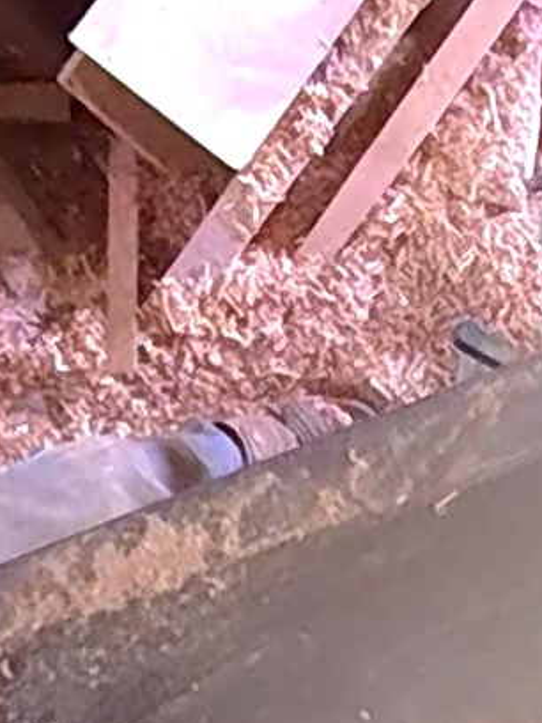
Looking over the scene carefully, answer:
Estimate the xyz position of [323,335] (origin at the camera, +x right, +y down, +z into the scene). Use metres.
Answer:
(0.060, -0.029, 1.198)

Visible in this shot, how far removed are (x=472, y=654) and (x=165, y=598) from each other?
0.555 ft

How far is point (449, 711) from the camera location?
0.570 m

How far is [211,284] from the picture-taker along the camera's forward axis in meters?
1.194

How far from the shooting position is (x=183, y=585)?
0.593 metres

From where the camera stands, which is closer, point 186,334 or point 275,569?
point 275,569

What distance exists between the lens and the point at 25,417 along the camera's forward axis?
1.235m

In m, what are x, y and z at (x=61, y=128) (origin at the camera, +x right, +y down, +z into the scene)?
(-0.247, -0.276, 1.271)

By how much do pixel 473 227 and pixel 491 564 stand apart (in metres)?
0.632

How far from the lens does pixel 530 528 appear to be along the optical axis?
590 millimetres

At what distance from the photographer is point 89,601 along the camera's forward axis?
1.957ft

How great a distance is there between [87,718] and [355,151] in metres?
0.794

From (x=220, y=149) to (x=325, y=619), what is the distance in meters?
0.640

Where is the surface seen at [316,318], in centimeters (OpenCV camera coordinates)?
(5.2, -4.9, 119.7)

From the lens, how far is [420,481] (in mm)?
602

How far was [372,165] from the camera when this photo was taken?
1.173 m

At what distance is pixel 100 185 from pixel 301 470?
751mm

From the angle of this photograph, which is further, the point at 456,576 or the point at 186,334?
the point at 186,334

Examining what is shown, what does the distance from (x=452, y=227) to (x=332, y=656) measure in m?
0.677

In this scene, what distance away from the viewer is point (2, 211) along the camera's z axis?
1278 mm

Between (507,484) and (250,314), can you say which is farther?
(250,314)
